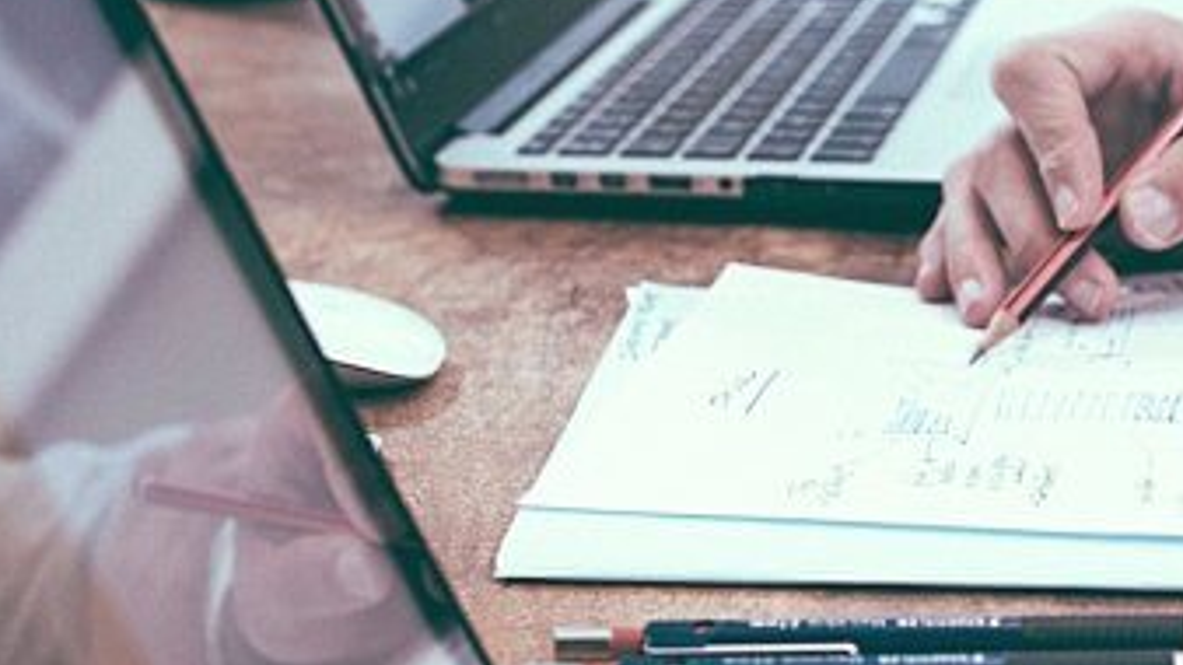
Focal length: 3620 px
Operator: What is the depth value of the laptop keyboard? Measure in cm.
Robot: Roughly 95.6 centimeters.
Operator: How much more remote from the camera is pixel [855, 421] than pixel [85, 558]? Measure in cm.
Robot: Roughly 17.4 centimeters.
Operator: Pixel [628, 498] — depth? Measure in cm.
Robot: Roughly 70.6 centimeters.
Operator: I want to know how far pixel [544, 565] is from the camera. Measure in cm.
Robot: Roughly 69.0 centimeters.
